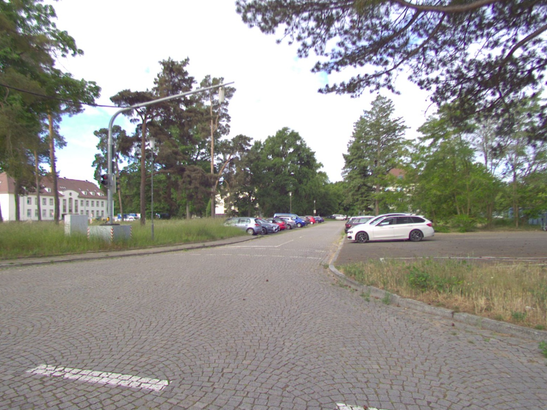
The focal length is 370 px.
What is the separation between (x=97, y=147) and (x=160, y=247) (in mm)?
68578

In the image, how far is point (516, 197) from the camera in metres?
25.8

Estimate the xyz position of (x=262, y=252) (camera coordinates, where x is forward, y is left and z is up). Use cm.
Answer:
(1583, 49, -202)

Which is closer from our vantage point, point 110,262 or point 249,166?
point 110,262

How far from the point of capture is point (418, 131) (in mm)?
29001

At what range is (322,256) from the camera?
15.1 metres

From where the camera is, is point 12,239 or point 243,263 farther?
point 12,239

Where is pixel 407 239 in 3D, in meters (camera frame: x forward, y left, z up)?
(20.24, -7.17, -1.82)

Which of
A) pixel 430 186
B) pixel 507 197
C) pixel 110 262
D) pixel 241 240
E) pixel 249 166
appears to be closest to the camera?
pixel 110 262

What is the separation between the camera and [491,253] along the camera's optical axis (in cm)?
1393

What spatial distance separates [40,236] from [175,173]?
16730mm

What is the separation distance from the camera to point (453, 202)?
1145 inches

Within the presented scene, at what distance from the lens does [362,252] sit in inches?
636

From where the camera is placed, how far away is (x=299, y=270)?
10.8 m

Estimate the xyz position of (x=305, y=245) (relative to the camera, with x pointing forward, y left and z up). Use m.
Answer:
(20.76, -1.76, -2.20)

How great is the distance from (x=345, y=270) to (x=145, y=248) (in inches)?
440

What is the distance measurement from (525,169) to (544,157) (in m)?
5.59

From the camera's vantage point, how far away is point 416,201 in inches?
1208

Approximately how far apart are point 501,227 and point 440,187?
25.9ft

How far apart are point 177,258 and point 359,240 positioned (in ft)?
35.4

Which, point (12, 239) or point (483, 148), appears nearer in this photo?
point (12, 239)

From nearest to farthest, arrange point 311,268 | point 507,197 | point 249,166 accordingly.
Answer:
point 311,268 < point 507,197 < point 249,166

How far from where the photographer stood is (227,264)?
38.5 ft
